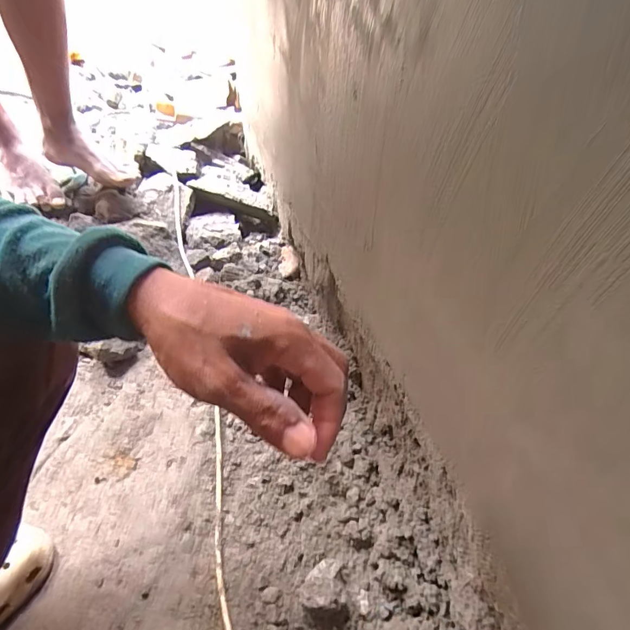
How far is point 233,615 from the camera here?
1.471 ft

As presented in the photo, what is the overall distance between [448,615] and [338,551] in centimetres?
13.2

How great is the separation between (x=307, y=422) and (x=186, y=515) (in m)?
0.368

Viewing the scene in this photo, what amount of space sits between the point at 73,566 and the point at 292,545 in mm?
251

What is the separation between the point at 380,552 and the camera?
482 millimetres

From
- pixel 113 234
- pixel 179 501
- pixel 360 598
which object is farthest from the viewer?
pixel 179 501

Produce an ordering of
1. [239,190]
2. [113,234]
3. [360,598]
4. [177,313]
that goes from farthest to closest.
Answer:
[239,190], [360,598], [113,234], [177,313]

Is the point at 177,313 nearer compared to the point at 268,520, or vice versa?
the point at 177,313

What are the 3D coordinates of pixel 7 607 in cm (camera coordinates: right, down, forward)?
(-31.9, 30.4, 43.7)

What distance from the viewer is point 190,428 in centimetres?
61.6

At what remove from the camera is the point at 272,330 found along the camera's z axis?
0.798ft

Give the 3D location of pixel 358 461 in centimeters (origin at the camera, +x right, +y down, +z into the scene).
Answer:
(5.8, 19.4, 55.6)

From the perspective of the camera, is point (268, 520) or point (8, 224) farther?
point (268, 520)

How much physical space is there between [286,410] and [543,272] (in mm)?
655

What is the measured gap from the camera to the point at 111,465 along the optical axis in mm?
582

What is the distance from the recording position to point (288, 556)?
49.7cm

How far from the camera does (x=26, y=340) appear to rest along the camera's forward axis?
0.329 m

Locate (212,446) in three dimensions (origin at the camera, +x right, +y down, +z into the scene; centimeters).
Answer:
(-14.4, 18.5, 59.2)

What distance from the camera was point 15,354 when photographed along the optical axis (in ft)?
1.088

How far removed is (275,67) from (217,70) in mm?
248

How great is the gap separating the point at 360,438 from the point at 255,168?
31.22 inches

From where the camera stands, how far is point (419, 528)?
47.9cm
